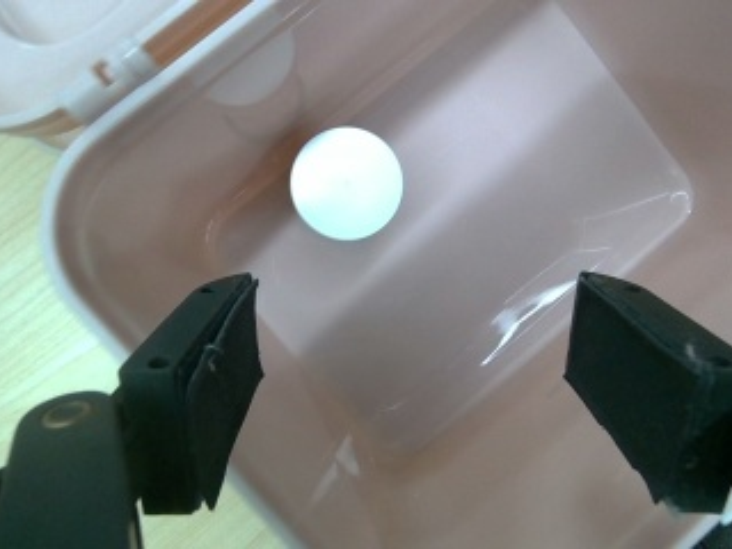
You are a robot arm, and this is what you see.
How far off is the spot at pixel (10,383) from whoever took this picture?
Somewhere near 8.7 inches.
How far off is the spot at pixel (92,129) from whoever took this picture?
Somewhere near 3.9 inches.
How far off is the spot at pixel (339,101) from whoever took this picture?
Somewhere near 8.9 inches.
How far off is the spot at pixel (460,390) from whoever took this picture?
Somewhere near 9.5 inches.
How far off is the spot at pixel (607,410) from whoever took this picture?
Somewhere near 3.5 inches.
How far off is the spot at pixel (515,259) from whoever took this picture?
Somewhere near 9.4 inches.
